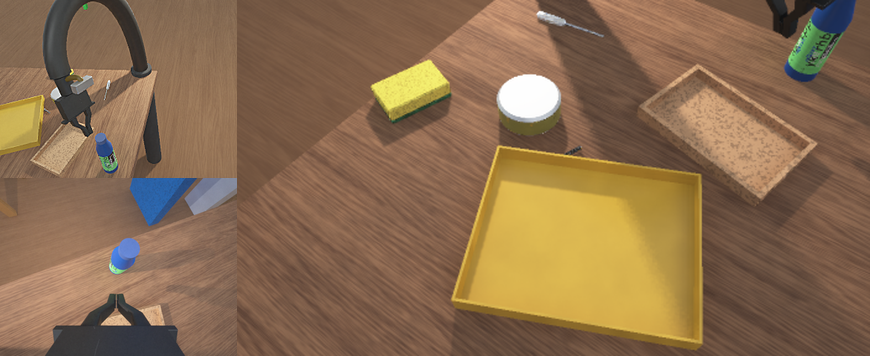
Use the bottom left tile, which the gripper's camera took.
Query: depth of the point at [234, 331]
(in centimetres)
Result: 28.9cm.
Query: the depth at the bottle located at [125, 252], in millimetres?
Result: 131mm.
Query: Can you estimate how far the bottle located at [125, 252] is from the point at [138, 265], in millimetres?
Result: 161mm.
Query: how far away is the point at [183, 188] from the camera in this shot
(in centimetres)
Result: 68.3cm.
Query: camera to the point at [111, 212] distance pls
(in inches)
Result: 41.3in.
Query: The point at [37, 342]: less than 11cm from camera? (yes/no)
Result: No.
